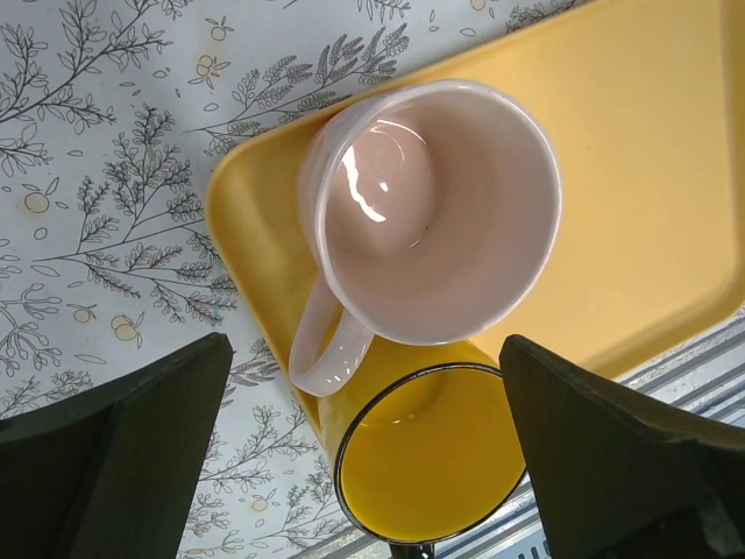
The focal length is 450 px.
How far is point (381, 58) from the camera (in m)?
0.21
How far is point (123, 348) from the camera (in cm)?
22.4
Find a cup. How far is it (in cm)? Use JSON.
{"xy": [431, 189], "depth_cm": 23.1}
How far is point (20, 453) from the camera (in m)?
0.06
